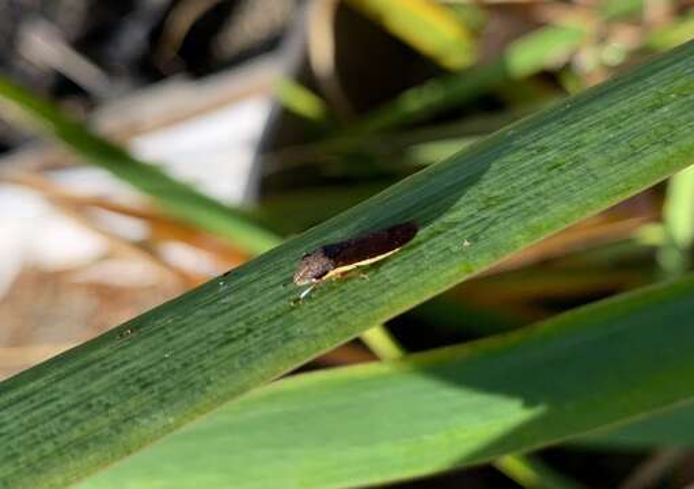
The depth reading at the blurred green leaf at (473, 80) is 0.15 meters.
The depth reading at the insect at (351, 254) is 0.10 meters.
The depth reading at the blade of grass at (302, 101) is 0.16 meters.
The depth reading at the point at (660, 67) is 0.10 meters.
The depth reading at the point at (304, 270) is 0.10 meters.
